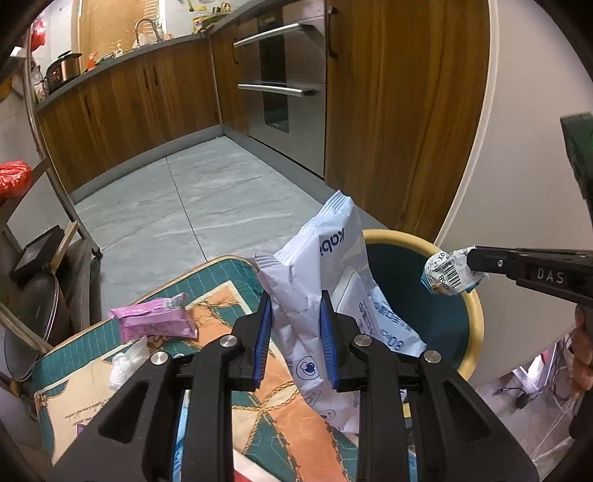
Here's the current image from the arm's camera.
Looking at this photo, what's the depth of the spot at pixel column 408, row 383? [millimeters]
62 mm
Check whether the spot at pixel column 121, row 375 lies at a greater depth than the spot at pixel column 189, row 64.
nope
What depth does the camera see the spot at pixel column 123, row 217 at? [millimeters]
831 mm
Depth order question: does the spot at pixel column 306, row 201 come after the spot at pixel column 252, row 334 going away from the camera?
yep
what depth is the spot at pixel column 222, row 354 at
[millimeters]
68 mm
Work out how far the spot at pixel column 189, row 64 is from the spot at pixel column 222, row 354. [millimeters]
1562 mm
